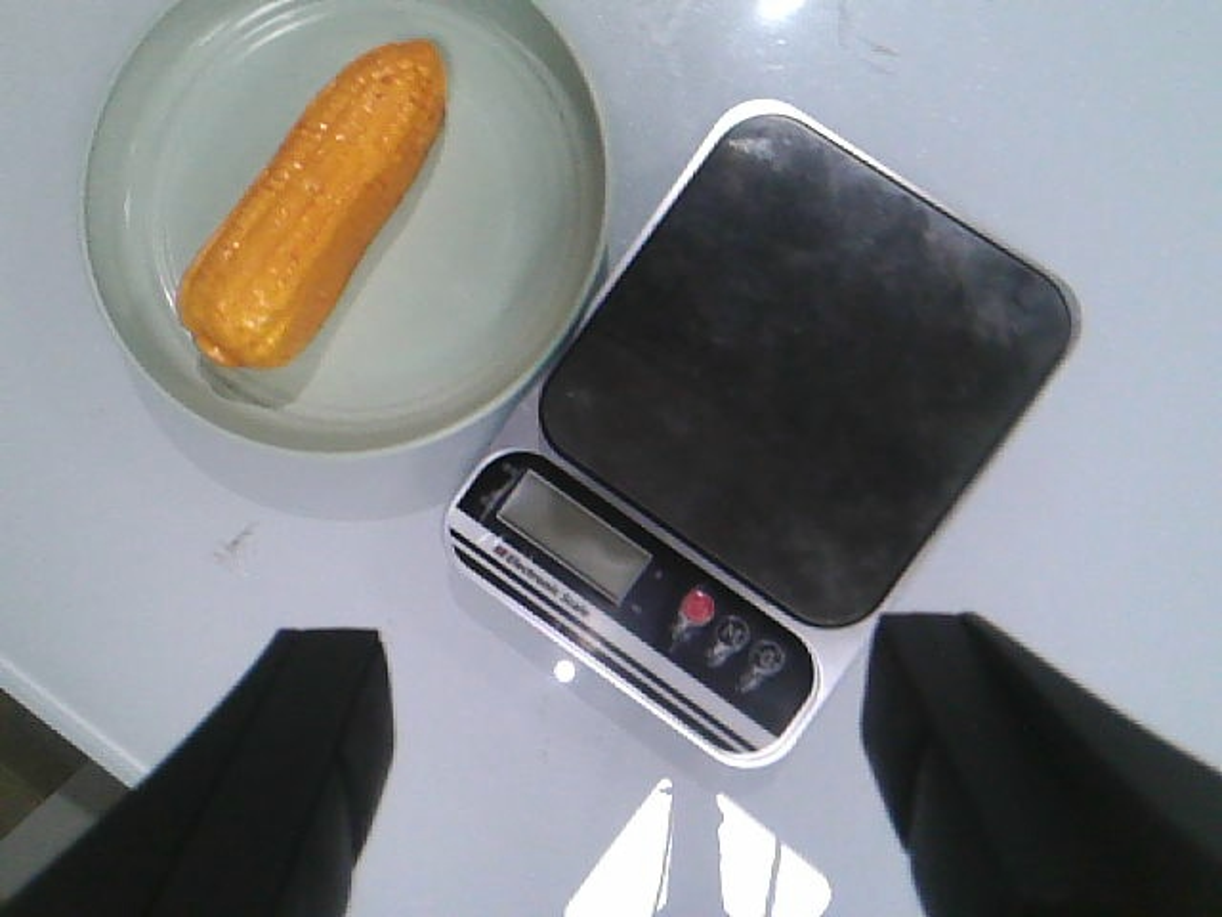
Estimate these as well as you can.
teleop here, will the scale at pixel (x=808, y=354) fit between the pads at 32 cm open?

yes

